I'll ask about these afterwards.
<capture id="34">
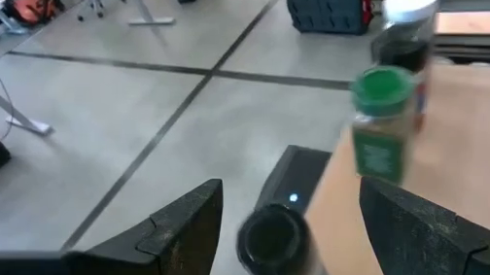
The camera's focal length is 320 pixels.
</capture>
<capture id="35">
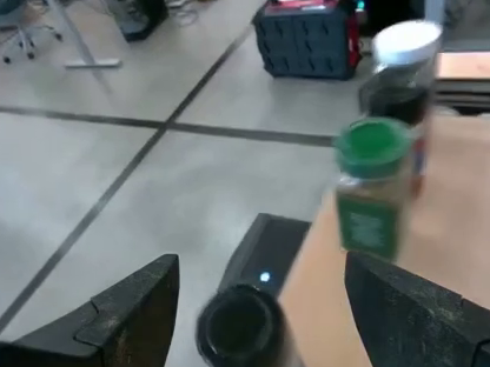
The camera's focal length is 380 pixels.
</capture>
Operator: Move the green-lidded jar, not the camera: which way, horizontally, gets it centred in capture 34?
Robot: left
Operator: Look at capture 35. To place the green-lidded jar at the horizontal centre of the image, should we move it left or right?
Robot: left
